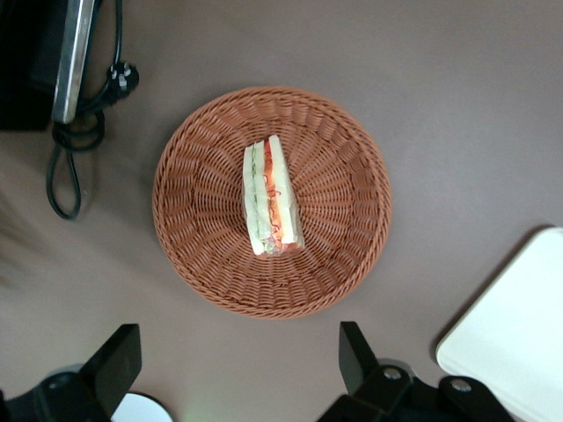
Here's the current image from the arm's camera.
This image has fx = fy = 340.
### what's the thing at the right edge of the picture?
a flat white object with rounded corners

### Find the distance between the spot at (510, 271) and the camera. In centimetres, please. Digits only.
48.4

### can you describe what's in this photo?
a wrapped sandwich sits in a round woven basket on a grey surface, with a coiled black cable, a flat white object and black gripper fingers around the edges.

### How far away from the viewer does the basket seen at (193, 201) sit? In centimetres, please. Digits only.
46.8

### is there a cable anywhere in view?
yes, a black one

### Camera-to-spot at (465, 137) range? In centimetres, please. Digits only.
44.7

